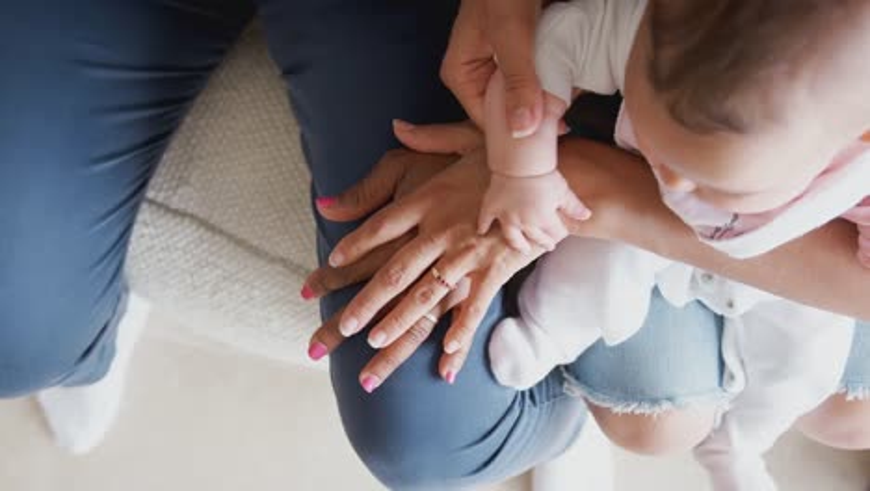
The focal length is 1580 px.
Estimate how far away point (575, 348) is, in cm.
118.5
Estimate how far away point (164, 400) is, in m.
1.667
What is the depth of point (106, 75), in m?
1.196
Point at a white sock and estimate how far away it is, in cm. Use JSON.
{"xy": [99, 397], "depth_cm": 159.5}
